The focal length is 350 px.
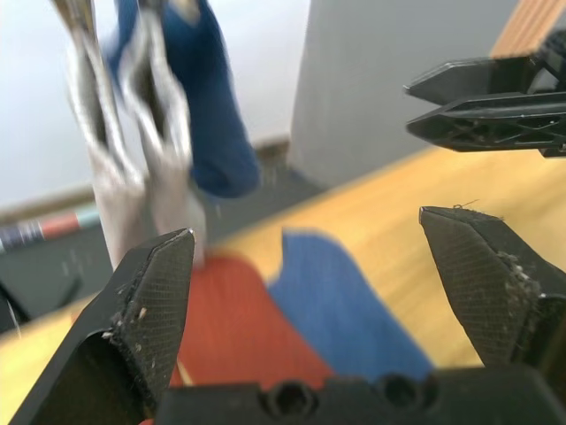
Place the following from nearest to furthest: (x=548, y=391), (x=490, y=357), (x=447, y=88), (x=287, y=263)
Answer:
1. (x=548, y=391)
2. (x=490, y=357)
3. (x=447, y=88)
4. (x=287, y=263)

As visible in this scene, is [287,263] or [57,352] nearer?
[57,352]

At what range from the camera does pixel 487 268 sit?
7.2cm

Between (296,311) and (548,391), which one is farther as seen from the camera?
(296,311)

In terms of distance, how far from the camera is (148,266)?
0.239ft

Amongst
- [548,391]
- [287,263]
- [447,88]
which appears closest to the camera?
[548,391]

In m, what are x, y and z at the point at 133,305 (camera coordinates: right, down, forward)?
(-0.028, 0.018, 0.064)

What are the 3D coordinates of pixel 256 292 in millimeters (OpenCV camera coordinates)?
(-23, 66, 280)

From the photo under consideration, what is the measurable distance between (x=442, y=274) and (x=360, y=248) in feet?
0.79

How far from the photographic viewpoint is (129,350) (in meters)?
0.06

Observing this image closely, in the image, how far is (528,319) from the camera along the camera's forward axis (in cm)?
6.1

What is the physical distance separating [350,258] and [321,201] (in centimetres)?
7.3

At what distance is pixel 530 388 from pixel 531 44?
507 millimetres

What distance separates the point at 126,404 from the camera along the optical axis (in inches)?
2.57

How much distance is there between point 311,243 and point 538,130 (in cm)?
21.1

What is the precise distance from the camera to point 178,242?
9.1cm

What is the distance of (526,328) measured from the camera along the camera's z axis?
0.06 metres

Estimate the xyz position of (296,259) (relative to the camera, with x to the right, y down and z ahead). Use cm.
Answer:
(1.0, 4.5, 31.4)

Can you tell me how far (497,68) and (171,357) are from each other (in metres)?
0.23

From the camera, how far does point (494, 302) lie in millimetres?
70

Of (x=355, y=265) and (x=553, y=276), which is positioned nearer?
(x=553, y=276)

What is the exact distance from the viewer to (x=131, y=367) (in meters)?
0.06

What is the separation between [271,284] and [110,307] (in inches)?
9.36
